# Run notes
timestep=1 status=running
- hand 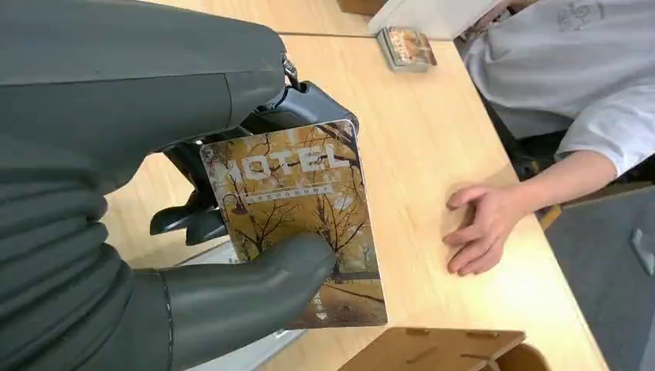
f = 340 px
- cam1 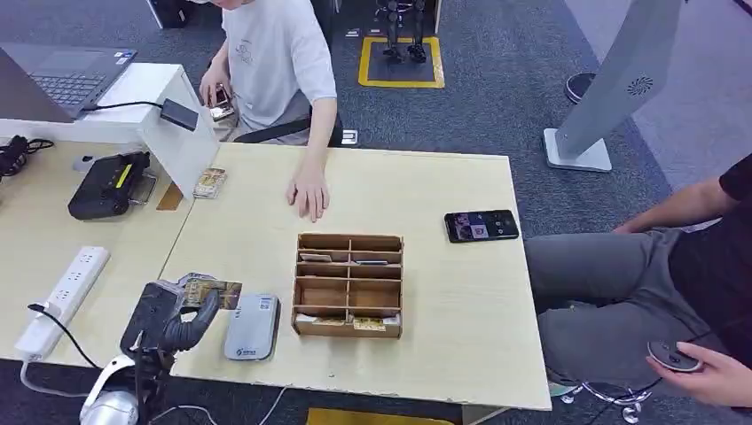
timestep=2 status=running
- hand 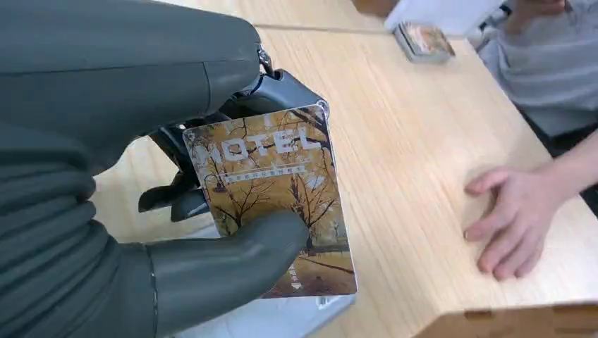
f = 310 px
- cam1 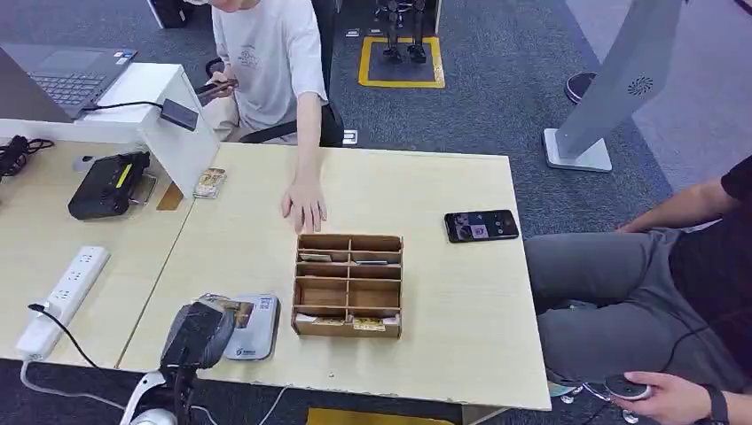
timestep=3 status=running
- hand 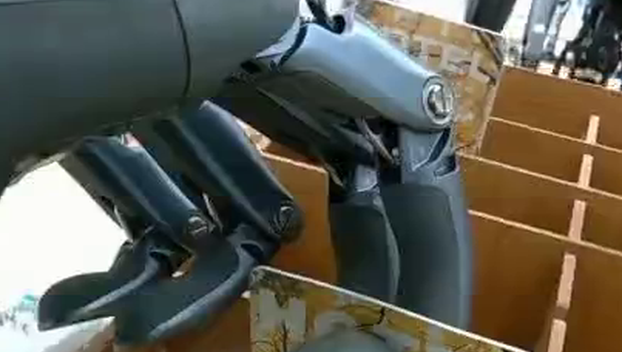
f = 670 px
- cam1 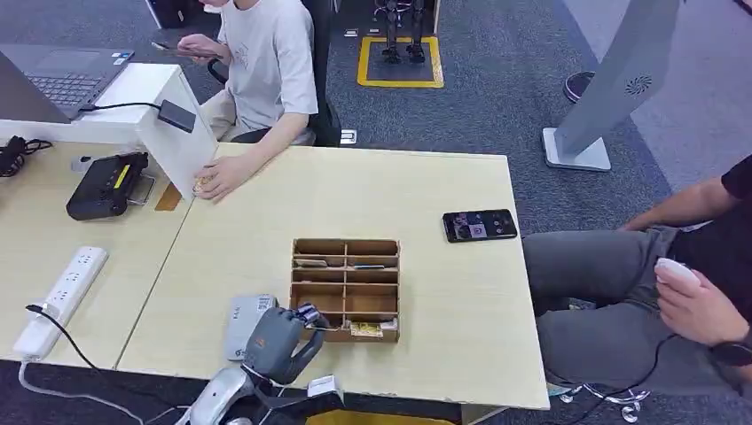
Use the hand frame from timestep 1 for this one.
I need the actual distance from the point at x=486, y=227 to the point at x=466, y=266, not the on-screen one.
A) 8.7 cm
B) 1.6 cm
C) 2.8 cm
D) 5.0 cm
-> D) 5.0 cm
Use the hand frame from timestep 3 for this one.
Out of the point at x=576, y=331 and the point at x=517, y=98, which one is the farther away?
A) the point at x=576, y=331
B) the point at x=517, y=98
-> B) the point at x=517, y=98
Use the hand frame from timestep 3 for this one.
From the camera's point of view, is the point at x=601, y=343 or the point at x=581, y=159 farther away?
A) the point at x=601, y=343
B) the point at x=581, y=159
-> B) the point at x=581, y=159
